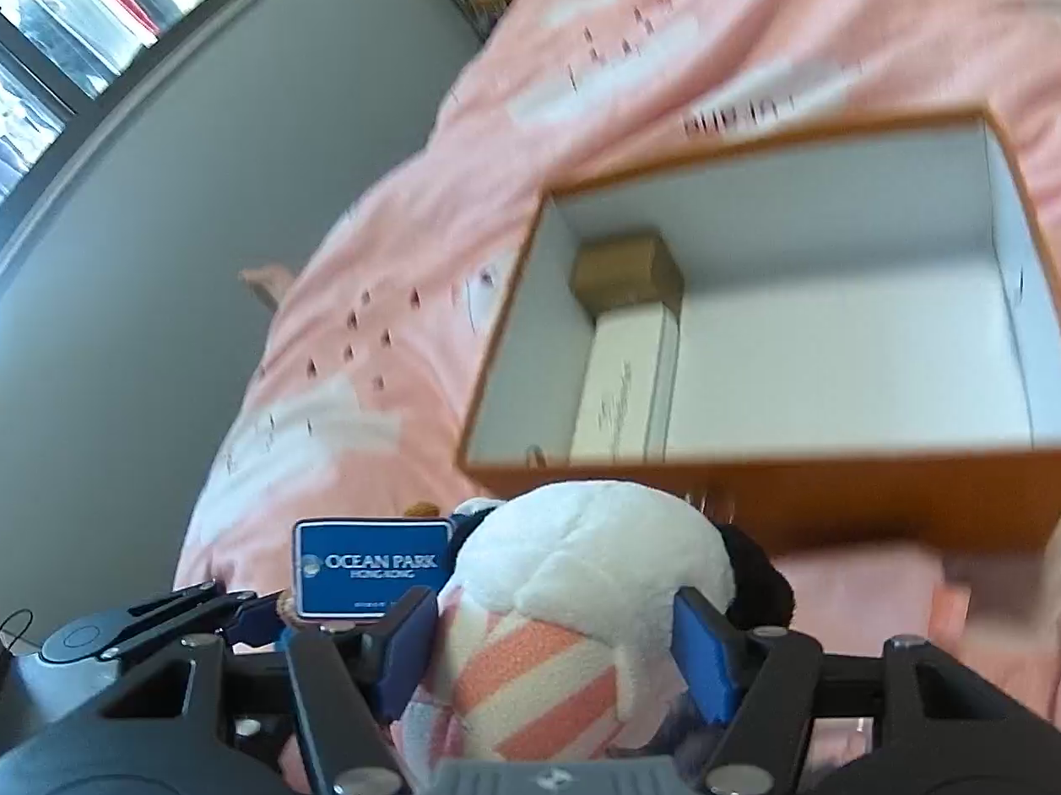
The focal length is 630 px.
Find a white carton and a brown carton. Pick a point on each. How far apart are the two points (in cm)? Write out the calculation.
White carton: at (625, 388), depth ≈ 40.1 cm
Brown carton: at (630, 274), depth ≈ 40.6 cm
Offset in the image plane ≈ 7.7 cm
Depth offset = 40.6 − 40.1 = 0.5 cm
Straight-line distance = √(offset in the image plane² + depth offset²) = √(7.7² + 0.5²) = 7.7 cm
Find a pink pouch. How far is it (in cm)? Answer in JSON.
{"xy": [862, 591], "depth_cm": 25.1}
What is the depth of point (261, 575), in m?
0.348
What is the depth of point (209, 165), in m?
1.232
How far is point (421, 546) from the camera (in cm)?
21.3
